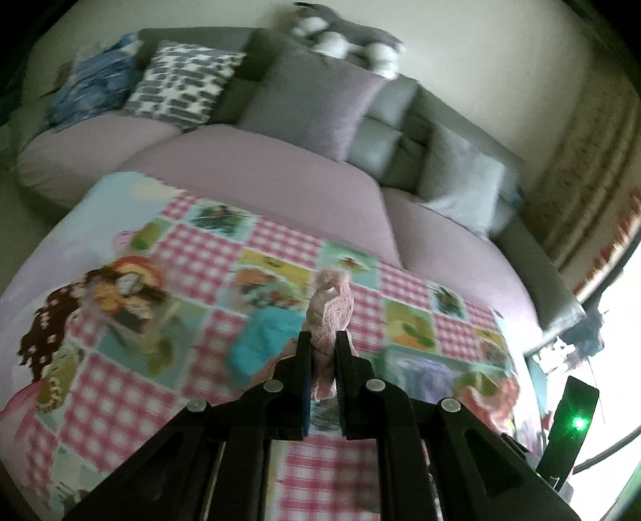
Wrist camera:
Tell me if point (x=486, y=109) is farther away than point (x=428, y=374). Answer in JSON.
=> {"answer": true}
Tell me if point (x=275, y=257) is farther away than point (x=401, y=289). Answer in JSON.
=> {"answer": false}
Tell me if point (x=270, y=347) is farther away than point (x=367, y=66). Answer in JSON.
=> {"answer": false}
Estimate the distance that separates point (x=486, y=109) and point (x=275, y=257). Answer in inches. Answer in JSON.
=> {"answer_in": 56.6}
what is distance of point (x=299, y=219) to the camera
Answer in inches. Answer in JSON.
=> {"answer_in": 19.6}
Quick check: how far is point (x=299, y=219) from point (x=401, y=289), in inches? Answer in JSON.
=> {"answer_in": 9.8}
